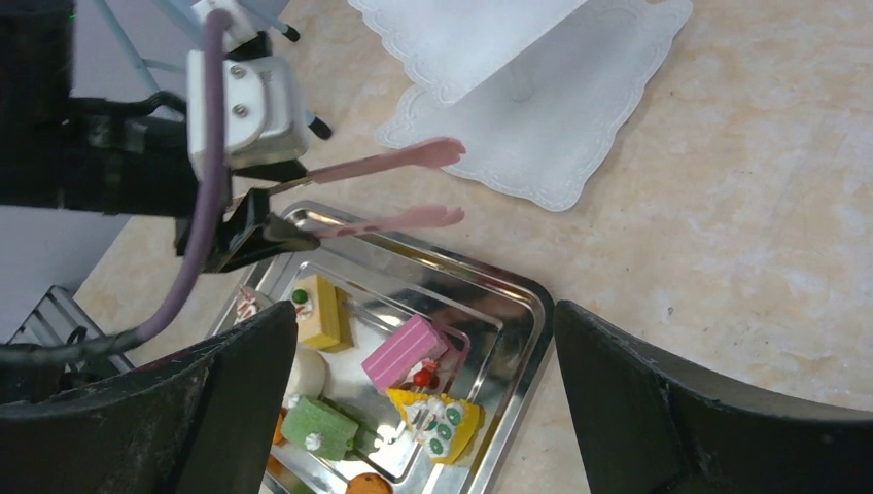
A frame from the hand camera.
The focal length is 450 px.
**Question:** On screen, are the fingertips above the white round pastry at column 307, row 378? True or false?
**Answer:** True.

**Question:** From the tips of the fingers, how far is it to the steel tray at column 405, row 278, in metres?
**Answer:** 0.29 metres.

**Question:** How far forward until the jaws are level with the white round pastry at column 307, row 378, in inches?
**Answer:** 4 inches.

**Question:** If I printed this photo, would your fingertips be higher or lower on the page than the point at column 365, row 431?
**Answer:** Higher.

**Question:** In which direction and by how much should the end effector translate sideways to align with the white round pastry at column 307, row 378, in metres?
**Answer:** 0.11 metres to the left.

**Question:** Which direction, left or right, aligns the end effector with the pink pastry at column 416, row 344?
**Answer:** Left.

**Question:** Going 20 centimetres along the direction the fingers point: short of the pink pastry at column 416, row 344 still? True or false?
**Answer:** False.

